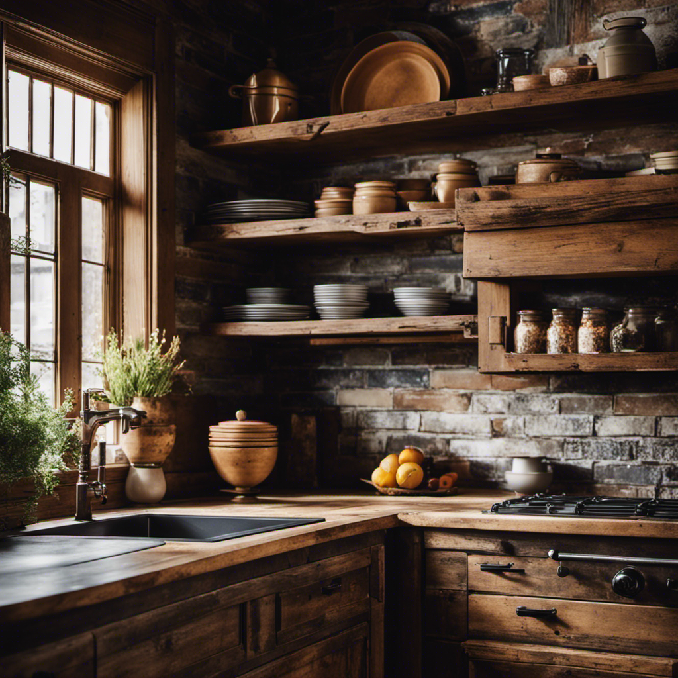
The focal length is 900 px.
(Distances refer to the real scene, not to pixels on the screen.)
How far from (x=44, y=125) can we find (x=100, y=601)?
1.91 metres

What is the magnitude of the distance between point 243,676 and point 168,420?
127cm

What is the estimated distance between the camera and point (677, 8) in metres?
3.34

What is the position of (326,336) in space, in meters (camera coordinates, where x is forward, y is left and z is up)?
(3.57, 0.05, 0.01)

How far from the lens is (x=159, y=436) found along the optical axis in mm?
3104

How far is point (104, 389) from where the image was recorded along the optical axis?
3148mm

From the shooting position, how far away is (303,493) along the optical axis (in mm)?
3482

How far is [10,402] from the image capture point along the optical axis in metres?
2.38

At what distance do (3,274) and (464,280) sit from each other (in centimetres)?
180

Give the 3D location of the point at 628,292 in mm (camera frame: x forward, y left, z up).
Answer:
(3365, -1085, 173)

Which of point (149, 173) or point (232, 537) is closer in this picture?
point (232, 537)

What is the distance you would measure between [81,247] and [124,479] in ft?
2.72

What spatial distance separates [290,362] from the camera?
3.96 m

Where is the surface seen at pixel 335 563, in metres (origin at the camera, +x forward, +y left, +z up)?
(2.53, 0.01, -0.63)

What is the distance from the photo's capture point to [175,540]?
7.30 ft

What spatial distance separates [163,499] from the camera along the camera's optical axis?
3.24m

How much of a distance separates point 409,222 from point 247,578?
1.60m

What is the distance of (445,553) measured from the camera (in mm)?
2809

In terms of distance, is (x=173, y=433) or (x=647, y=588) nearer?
(x=647, y=588)

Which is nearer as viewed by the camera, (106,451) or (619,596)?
(619,596)

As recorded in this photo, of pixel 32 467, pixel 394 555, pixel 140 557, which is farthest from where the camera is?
pixel 394 555

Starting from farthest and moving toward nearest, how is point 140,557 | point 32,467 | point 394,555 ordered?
point 394,555, point 32,467, point 140,557

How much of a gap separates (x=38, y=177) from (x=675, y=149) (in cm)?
224
